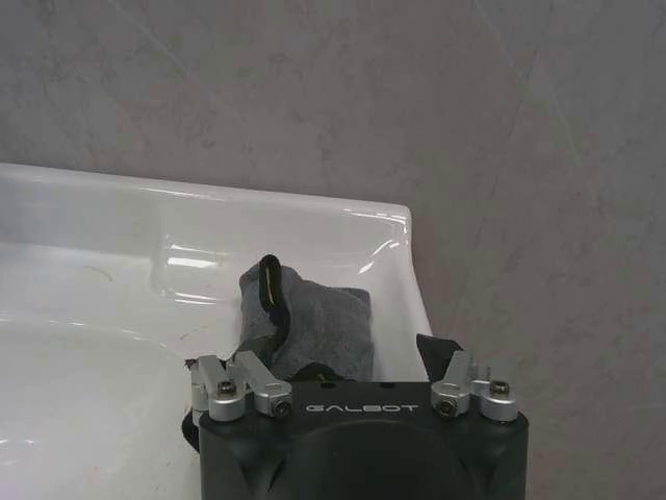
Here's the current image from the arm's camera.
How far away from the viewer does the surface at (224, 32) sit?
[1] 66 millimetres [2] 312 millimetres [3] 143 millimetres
2
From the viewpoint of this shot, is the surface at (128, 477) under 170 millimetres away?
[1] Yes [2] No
2
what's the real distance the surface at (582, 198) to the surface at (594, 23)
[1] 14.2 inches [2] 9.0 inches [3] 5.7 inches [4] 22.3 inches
3
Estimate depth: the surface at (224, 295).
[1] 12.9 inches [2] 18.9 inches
1
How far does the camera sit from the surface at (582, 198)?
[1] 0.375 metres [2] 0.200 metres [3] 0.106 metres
1
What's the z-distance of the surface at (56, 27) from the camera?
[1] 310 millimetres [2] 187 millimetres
1
